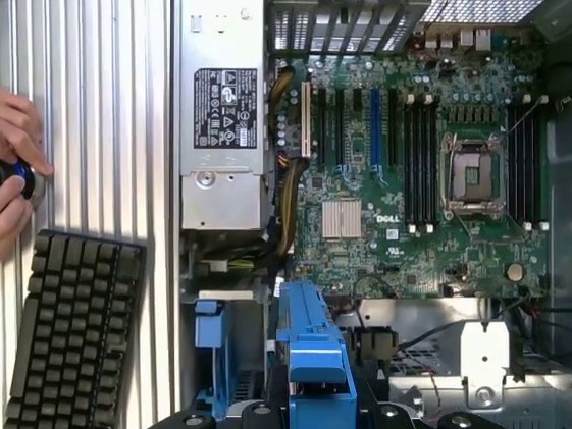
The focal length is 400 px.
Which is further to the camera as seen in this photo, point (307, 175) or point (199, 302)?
point (307, 175)

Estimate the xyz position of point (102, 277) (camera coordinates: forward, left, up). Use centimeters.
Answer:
(45.1, 20.8, -7.2)

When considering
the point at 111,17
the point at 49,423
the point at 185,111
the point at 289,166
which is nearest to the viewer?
the point at 185,111

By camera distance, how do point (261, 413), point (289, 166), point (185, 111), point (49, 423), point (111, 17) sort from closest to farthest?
1. point (261, 413)
2. point (185, 111)
3. point (289, 166)
4. point (49, 423)
5. point (111, 17)

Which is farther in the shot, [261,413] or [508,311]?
[508,311]

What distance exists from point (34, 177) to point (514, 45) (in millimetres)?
592

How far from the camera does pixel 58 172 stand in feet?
1.593

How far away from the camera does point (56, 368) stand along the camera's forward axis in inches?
17.73

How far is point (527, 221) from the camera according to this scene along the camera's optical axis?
470 millimetres

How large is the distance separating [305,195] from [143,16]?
292 mm

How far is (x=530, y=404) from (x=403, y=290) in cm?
16.4

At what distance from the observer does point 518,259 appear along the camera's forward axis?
47.6 cm

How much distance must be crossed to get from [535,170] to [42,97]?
0.601 meters

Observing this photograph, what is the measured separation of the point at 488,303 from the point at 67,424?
515 millimetres

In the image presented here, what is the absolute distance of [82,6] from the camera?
1.609ft

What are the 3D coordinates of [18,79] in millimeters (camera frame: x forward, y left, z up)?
(489, 328, 165)

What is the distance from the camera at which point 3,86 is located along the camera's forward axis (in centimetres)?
48.9

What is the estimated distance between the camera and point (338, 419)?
0.338 feet

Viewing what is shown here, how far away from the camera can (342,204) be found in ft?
1.523

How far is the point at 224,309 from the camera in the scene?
1.129 ft

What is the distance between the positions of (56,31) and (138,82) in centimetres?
11.9

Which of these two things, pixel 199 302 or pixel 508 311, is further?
pixel 508 311

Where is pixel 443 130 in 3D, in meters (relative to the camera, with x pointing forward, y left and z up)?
(0.476, -0.186, 0.099)
